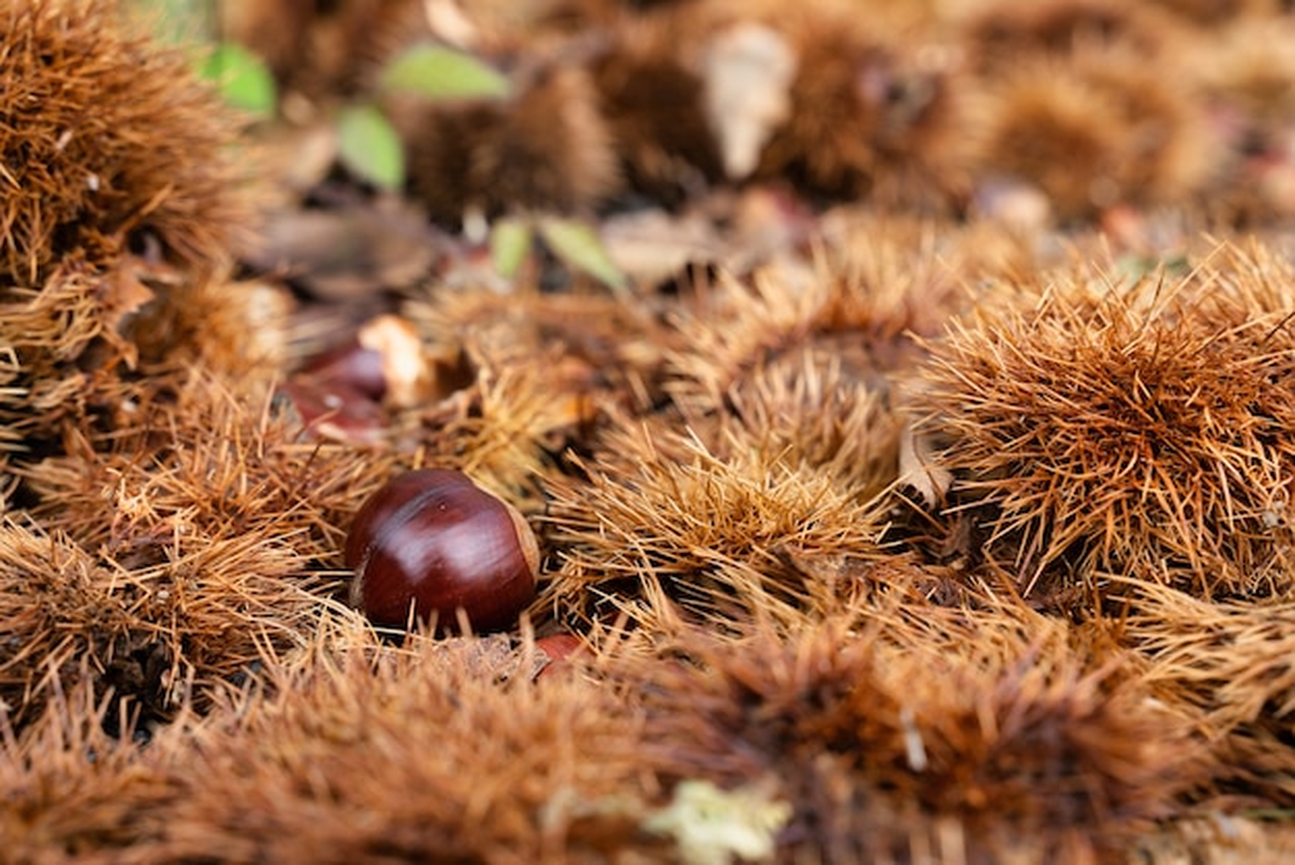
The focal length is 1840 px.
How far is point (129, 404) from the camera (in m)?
0.318
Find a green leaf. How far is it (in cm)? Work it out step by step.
Pixel: (443, 75)
Endpoints: (385, 69), (509, 85)
Size in the image = √((509 - 385)² + (85 - 69)²) = 125 px
Real size ≈ 2.9 cm
Distance = focal length · real size / size in the image = 1840 · 2.9 / 125 = 42.7 cm
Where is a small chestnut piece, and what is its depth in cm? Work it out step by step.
Pixel: (441, 553)
Endpoints: (348, 537), (536, 570)
Size in the image = √((536 - 348)² + (570 - 537)²) = 191 px
Real size ≈ 3.0 cm
Distance = focal length · real size / size in the image = 1840 · 3.0 / 191 = 28.9 cm
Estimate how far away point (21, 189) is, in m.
0.302
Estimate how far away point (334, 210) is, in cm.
44.0
